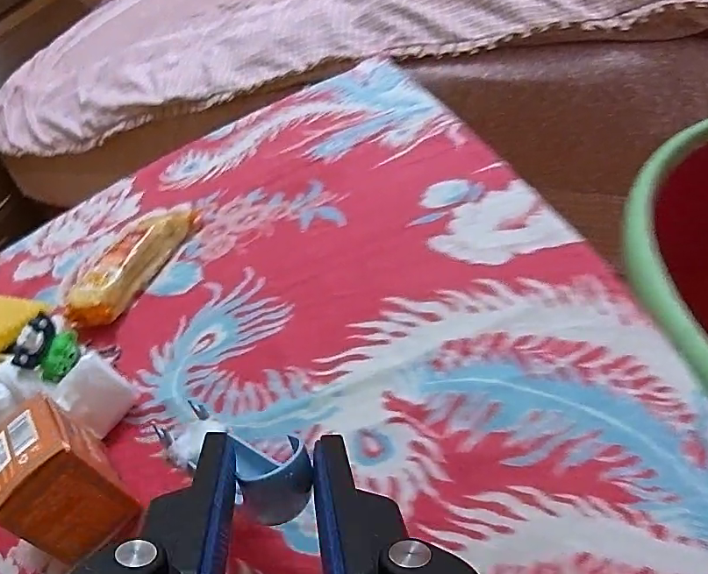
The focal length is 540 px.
For the point at [484, 569] and the point at [385, 512], whose distance to the camera is larger? Answer: the point at [484, 569]
When you look at this picture and think about how far things are from the camera, which would you say is nearer, the point at [482, 360] or the point at [549, 16]? Answer: the point at [482, 360]
distance camera the point at [330, 183]
[cm] Answer: 31.9 cm
